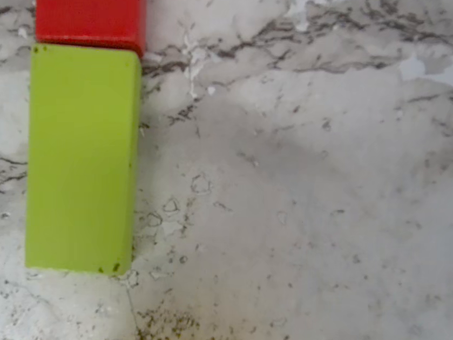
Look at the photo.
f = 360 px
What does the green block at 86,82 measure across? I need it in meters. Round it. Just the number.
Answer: 0.03
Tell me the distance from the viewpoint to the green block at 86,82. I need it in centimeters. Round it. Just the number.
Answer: 10
